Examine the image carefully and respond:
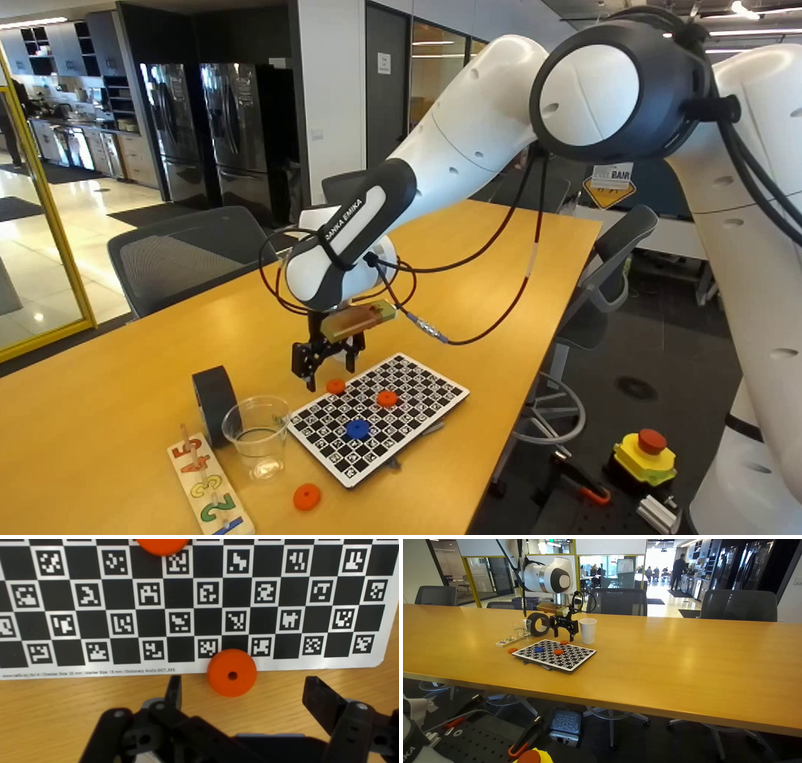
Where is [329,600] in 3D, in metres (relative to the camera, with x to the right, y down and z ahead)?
(0.092, -0.037, 0.163)

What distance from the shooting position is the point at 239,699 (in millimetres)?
191

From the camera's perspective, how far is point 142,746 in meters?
0.11

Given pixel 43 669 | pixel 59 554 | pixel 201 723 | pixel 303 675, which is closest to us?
pixel 201 723

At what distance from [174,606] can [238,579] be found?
1.85 inches

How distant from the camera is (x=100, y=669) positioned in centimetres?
17.0

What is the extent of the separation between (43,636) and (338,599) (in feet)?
0.69

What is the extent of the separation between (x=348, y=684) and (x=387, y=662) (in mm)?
37

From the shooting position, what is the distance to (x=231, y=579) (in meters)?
0.15

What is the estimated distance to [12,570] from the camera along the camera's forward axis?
0.14m

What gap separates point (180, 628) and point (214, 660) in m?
0.03

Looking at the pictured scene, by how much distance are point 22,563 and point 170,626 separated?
10.0 cm

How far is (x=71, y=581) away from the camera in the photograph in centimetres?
14.8

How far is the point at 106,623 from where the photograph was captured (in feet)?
0.52

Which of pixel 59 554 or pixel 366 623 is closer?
pixel 59 554

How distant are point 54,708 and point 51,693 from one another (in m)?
0.01

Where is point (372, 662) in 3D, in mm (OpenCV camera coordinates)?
(137, 8, 182)

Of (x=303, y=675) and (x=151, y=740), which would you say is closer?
(x=151, y=740)

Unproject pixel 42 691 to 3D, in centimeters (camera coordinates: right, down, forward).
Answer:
(-12.4, 3.1, 17.9)

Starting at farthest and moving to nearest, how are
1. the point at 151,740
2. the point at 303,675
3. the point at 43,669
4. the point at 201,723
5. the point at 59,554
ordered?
the point at 303,675 → the point at 43,669 → the point at 59,554 → the point at 151,740 → the point at 201,723

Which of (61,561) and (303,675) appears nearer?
(61,561)

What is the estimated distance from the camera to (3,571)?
144mm

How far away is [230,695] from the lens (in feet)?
0.56
